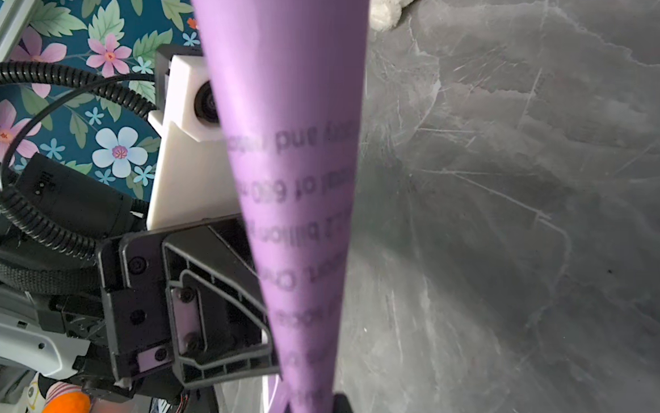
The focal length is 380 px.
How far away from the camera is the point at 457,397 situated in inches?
9.85

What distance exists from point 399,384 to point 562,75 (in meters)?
0.242

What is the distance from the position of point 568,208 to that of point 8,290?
372 mm

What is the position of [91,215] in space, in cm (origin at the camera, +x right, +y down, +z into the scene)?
(-14.7, 0.5, 22.3)

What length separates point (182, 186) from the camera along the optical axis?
0.172m

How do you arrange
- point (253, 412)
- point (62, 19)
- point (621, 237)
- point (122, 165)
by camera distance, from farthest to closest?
point (122, 165) > point (62, 19) > point (253, 412) > point (621, 237)

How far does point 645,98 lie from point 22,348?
47.5 centimetres

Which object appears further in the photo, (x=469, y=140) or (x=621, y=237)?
(x=469, y=140)

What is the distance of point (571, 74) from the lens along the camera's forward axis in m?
0.285

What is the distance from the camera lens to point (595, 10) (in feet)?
0.957

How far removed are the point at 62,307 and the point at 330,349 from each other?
0.817 feet

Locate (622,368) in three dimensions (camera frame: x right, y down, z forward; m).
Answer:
(0.144, 0.075, 0.200)

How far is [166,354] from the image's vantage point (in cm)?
16.8

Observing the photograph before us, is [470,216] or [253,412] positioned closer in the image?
[470,216]

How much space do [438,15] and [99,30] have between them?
52.5cm

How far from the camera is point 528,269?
0.252 metres

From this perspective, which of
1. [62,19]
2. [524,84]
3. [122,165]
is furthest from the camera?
[122,165]

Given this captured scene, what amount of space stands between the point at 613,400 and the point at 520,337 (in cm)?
5.0

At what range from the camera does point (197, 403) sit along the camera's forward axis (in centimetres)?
44.6

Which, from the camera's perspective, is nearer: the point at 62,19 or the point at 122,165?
the point at 62,19

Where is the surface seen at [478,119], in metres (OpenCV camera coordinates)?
(0.124, -0.069, 0.329)

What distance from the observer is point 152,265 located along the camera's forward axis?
161 millimetres

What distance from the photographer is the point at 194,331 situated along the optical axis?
15.0 cm
